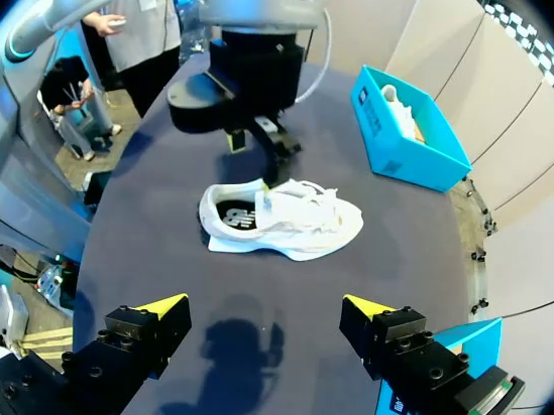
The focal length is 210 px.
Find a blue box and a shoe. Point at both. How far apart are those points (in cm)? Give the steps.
Blue box: pixel (435, 164), depth ≈ 40.1 cm
Shoe: pixel (298, 220), depth ≈ 29.9 cm
Offset across the image ≈ 40.9 cm
Depth offset = 40.1 - 29.9 = 10.2 cm
Straight-line distance = √(offset across the image² + depth offset²) = √(40.9² + 10.2²) = 42.2 cm
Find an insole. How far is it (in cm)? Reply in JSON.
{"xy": [235, 213], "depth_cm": 35.3}
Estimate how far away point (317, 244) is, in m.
0.342
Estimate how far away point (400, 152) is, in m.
0.399
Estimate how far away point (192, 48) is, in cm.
155.7
